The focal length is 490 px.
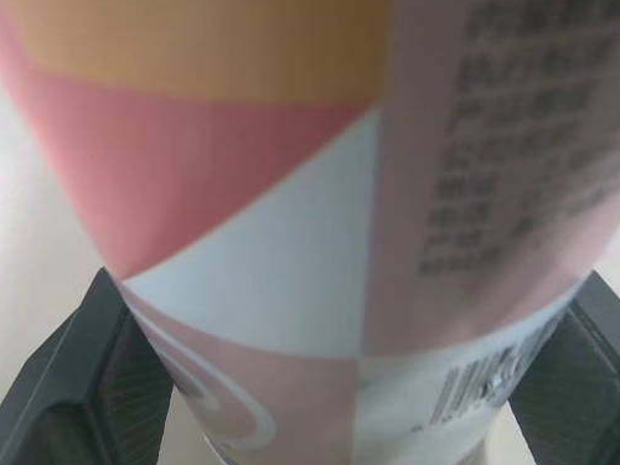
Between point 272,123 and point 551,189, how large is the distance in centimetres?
2.9

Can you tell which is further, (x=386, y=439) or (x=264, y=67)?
(x=386, y=439)

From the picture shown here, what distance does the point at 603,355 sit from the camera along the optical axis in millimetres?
60

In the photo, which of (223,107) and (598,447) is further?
(598,447)

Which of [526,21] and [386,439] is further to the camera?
[386,439]

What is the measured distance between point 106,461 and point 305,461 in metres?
0.025

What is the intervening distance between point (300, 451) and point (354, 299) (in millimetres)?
24

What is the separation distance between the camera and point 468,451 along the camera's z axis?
75 mm

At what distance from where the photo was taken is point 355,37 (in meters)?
0.036

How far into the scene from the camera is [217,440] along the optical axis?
7.1 centimetres

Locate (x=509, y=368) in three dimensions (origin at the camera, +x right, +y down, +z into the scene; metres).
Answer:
(0.025, 0.017, 0.062)

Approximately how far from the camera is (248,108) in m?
0.040

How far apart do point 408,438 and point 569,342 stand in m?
0.024

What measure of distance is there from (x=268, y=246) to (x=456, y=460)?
0.049m

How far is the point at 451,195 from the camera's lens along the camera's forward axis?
0.046m

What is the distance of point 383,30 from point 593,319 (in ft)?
0.157

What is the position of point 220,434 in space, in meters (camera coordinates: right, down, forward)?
(-0.013, 0.029, 0.068)

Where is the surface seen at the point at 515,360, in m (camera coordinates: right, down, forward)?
(0.026, 0.016, 0.062)

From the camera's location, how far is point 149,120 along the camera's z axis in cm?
4.3

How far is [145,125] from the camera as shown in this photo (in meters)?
0.044

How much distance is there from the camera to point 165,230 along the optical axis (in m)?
0.053
